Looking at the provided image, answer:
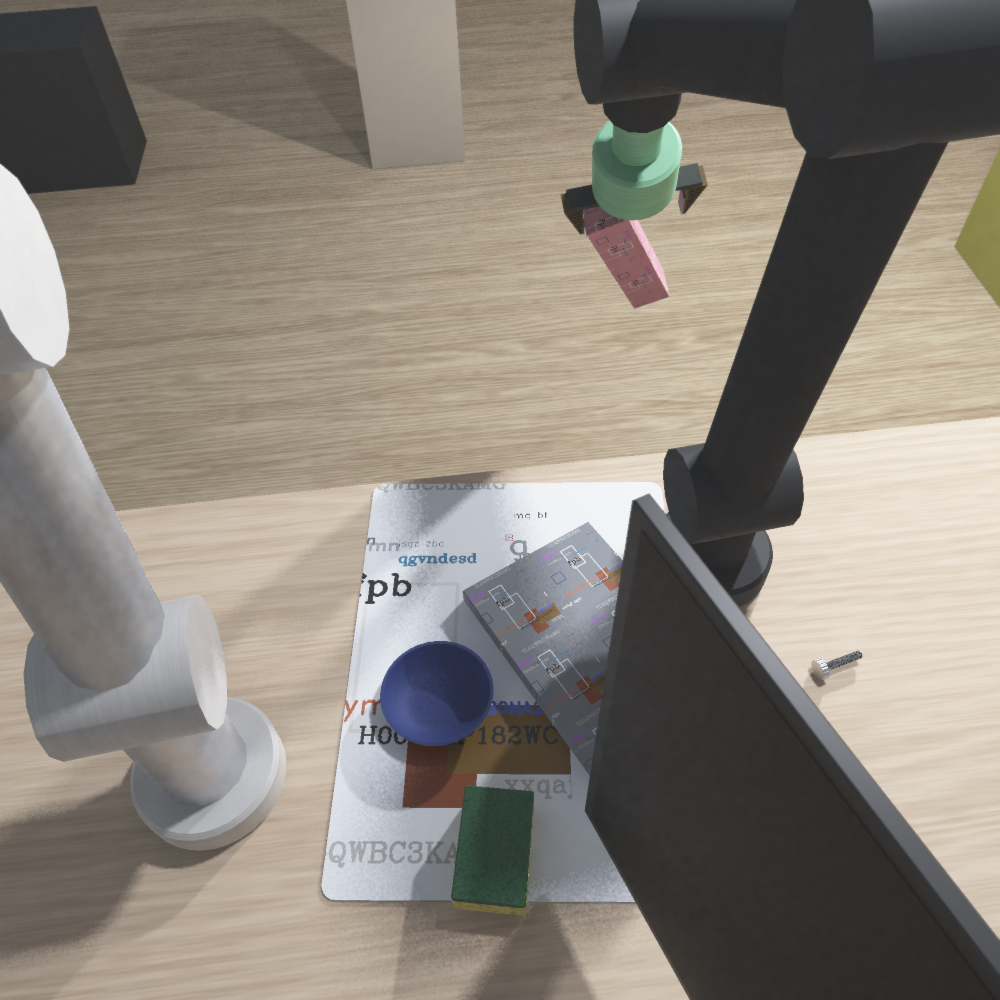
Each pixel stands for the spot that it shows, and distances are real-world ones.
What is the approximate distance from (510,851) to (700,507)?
0.316 meters

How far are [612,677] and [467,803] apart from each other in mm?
302

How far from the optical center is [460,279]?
2.398 meters

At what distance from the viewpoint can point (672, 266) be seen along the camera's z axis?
2.407 m

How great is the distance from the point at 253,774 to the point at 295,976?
15.4 cm

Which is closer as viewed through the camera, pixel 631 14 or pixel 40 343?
pixel 40 343

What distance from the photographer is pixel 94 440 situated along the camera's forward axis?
2.056 meters

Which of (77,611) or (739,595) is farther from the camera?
(739,595)

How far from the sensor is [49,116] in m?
2.544

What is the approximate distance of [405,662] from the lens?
2.557 ft

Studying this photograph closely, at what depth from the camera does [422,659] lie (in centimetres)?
78.6

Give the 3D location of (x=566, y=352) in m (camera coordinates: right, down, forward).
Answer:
(0.172, -0.381, 2.200)

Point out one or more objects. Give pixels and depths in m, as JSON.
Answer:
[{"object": "box", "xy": [627, 256], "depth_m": 0.940}, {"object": "bowl", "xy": [436, 693], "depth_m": 0.775}]

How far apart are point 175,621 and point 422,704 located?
0.904 ft

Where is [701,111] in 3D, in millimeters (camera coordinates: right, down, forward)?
(692, -1335, 2927)

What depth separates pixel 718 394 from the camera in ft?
6.864

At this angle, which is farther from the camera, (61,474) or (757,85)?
(757,85)

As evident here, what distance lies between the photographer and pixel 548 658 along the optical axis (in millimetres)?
779
